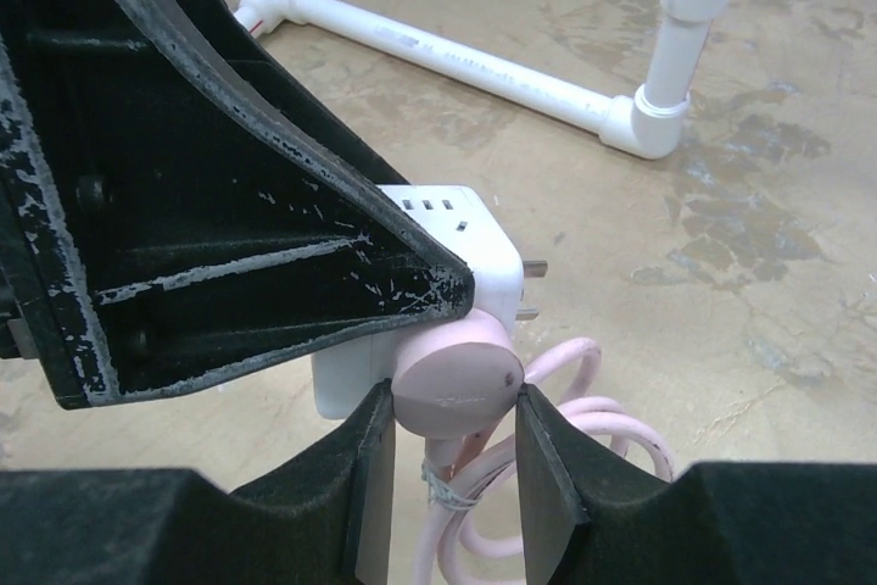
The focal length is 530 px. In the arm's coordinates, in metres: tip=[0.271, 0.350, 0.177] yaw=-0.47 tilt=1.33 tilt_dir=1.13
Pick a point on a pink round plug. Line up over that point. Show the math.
Pink round plug: at (457, 380)
Spot straight below the gripper: (458, 393)
Gap right in the image ≈ 0.002 m
Gap up in the image ≈ -0.002 m
Image right, in the arm's axes = (cos(yaw), sin(yaw)) = (cos(-0.47), sin(-0.47)) = (0.892, -0.453)
Image up, in the arm's axes = (-sin(yaw), cos(yaw)) = (0.453, 0.892)
Move = gap right × image right + gap up × image up = 0.002 × (0.892, -0.453) + (-0.002) × (0.453, 0.892) = (0.001, -0.003) m
New position = tip + move = (0.271, 0.350) + (0.001, -0.003) = (0.272, 0.347) m
Length of the move = √(0.001² + (-0.003)²) = 0.003 m
Lined up to begin with (within 0.02 m)? 0.003 < 0.02, so yes
